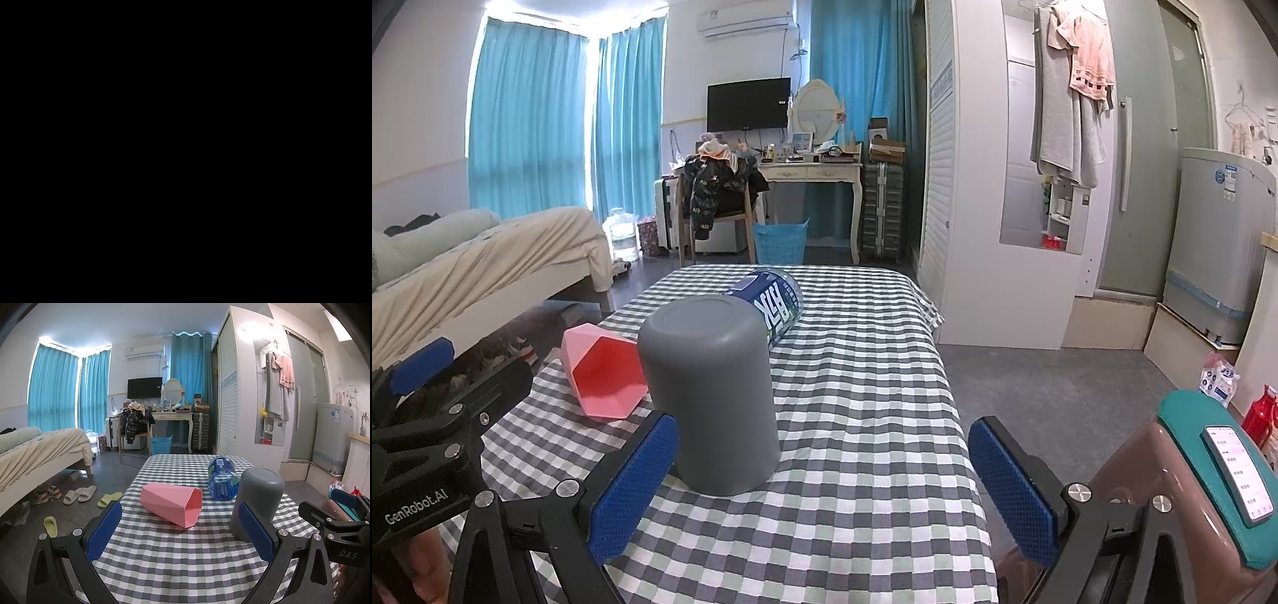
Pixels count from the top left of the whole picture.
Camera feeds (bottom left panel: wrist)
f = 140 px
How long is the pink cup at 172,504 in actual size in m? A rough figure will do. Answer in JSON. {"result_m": 0.11}
